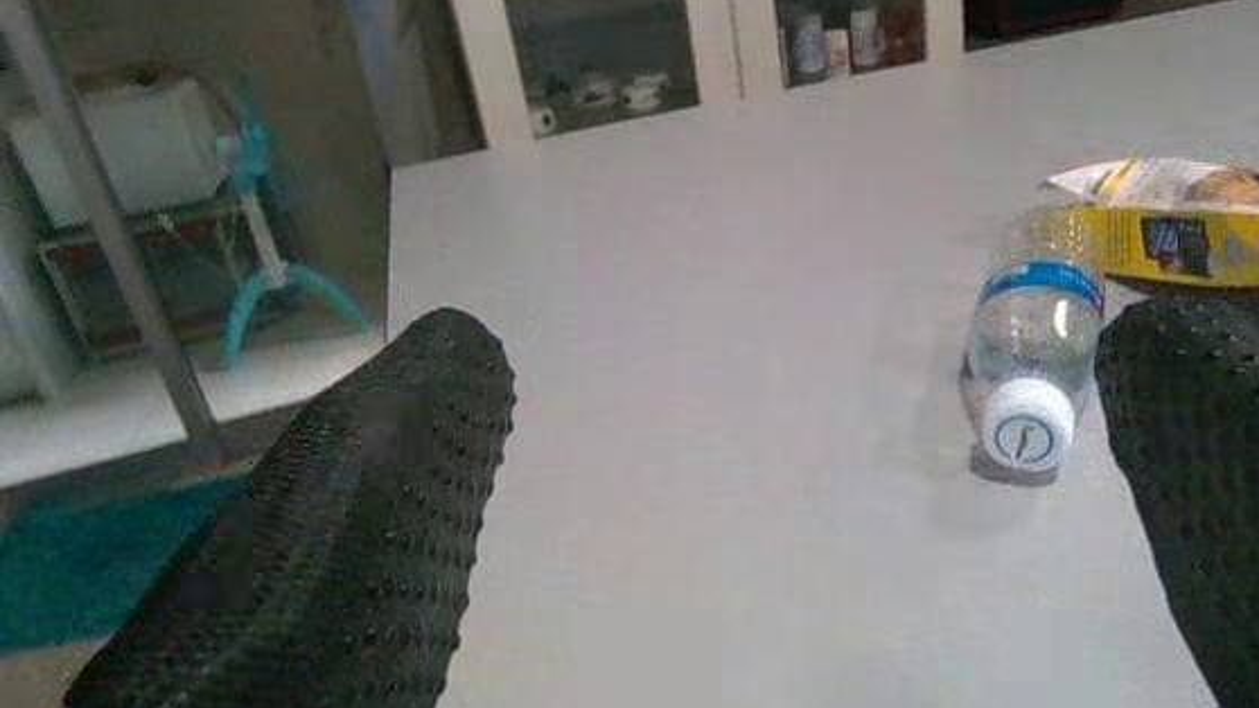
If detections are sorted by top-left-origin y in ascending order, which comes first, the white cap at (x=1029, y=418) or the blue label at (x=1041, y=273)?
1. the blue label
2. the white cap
1. the blue label
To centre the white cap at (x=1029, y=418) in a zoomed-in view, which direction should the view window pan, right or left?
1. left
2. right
2. right
